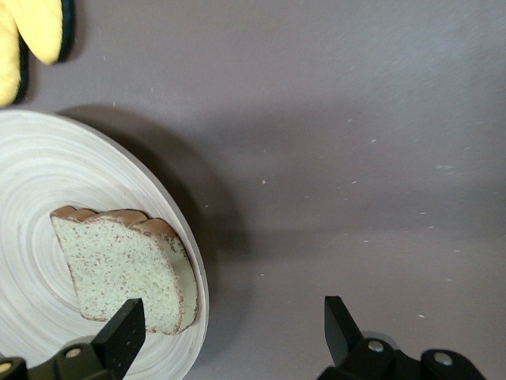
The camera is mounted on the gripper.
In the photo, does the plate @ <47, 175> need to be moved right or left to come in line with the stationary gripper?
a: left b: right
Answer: b: right
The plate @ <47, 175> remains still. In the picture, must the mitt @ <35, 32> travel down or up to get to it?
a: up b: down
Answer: b: down
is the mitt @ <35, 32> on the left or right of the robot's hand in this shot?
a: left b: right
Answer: a: left
